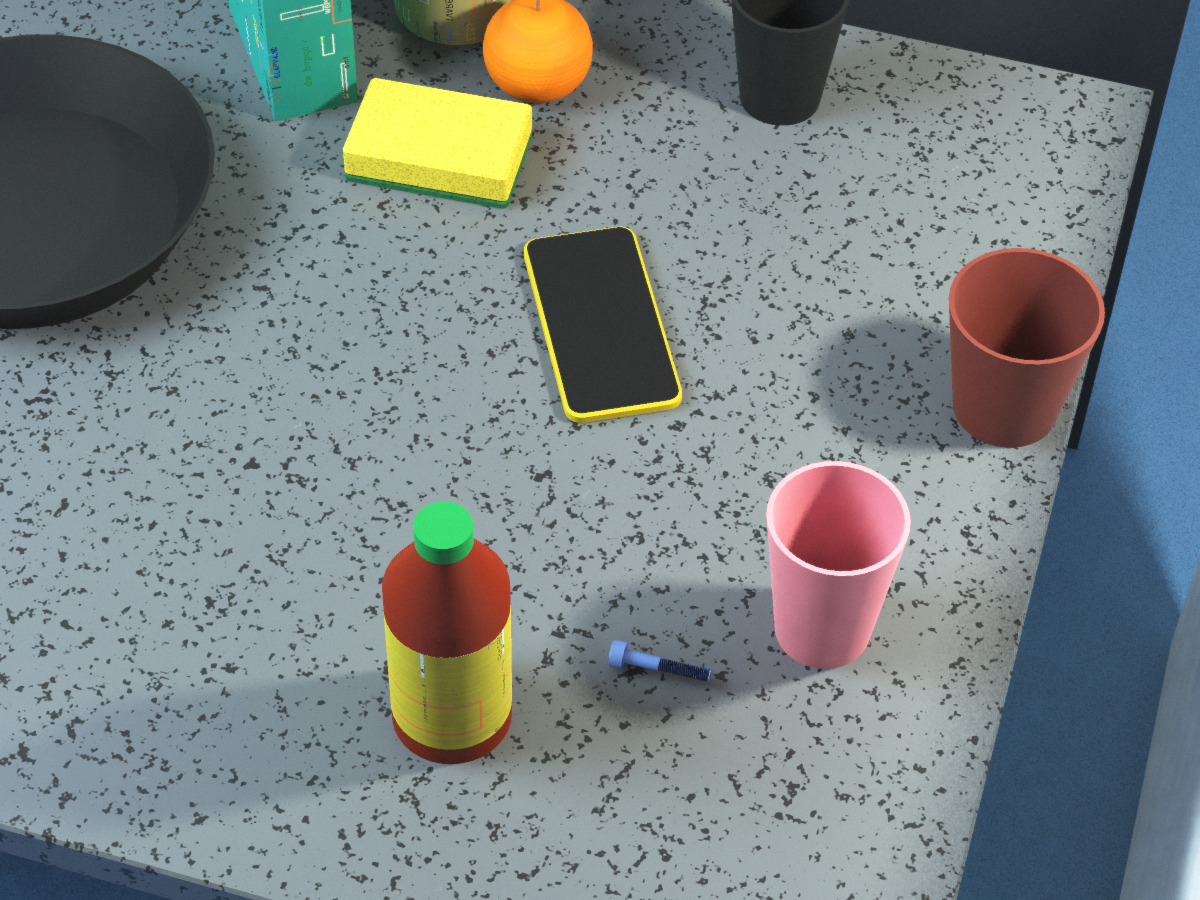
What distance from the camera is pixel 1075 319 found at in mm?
1581

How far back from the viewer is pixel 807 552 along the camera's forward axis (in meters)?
1.503

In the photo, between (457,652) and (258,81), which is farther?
(258,81)

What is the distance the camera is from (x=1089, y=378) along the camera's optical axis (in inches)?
91.24

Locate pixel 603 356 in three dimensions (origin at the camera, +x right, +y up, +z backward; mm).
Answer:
(2, 57, -1630)

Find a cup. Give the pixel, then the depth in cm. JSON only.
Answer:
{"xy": [833, 537], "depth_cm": 149.7}

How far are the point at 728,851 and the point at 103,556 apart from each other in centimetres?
40.2

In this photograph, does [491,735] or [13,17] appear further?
[13,17]

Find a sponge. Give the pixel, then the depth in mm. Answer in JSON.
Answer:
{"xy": [438, 143], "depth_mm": 1712}

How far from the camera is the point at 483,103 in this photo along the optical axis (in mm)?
1735

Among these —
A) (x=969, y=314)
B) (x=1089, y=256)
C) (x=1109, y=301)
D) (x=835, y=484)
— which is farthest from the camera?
(x=1109, y=301)

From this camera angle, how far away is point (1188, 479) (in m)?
2.374

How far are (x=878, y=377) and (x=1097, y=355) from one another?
0.708 m

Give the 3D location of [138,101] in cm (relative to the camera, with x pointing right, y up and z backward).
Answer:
(-30.0, 22.7, -174.1)

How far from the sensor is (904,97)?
178.7 cm

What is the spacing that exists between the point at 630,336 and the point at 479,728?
1.019ft

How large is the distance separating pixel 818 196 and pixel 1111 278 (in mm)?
566

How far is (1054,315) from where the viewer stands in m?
1.595

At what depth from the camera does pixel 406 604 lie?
1363mm
